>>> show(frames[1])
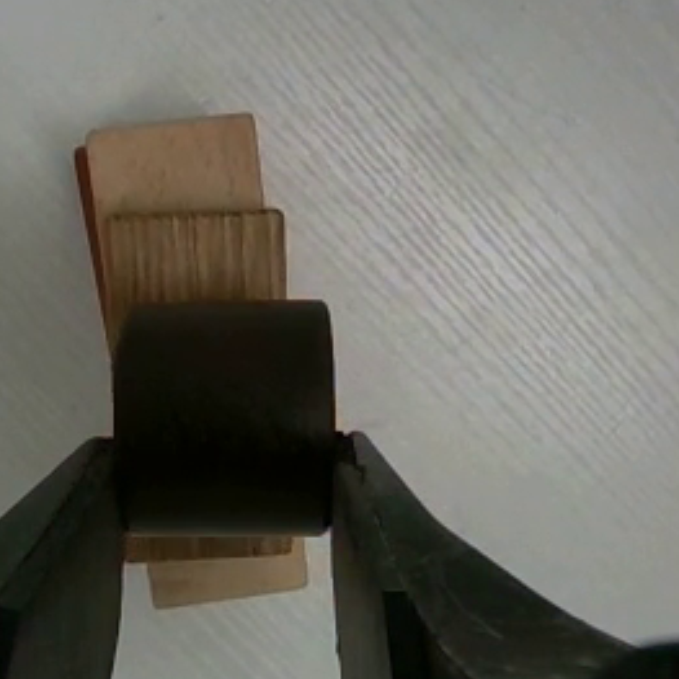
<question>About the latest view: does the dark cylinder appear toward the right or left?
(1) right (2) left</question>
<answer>2</answer>
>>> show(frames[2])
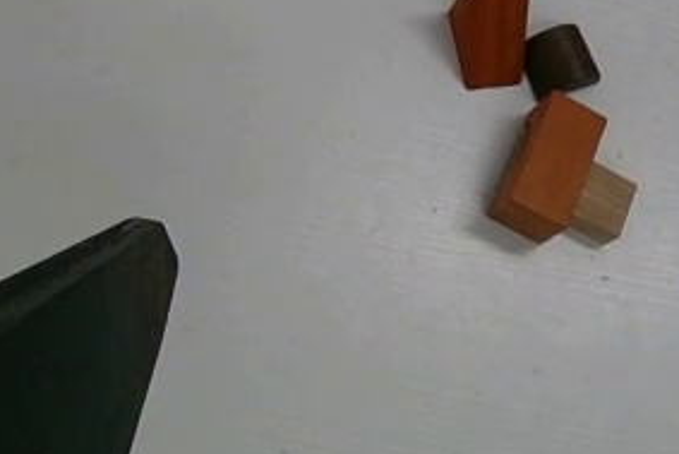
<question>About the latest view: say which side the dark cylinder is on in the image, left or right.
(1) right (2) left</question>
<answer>1</answer>
